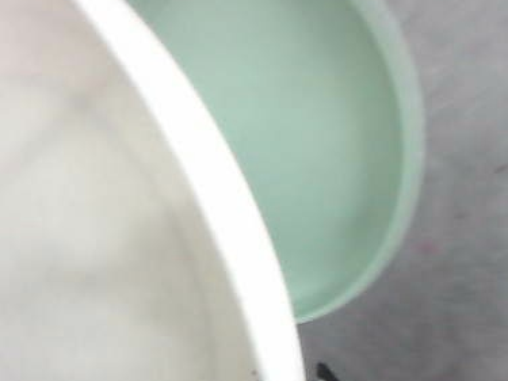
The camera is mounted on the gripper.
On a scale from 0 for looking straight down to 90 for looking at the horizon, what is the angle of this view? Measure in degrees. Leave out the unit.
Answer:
28
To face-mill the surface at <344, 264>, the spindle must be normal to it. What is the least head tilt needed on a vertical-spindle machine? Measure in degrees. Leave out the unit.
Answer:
61
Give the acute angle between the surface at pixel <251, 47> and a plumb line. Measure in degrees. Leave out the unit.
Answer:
26
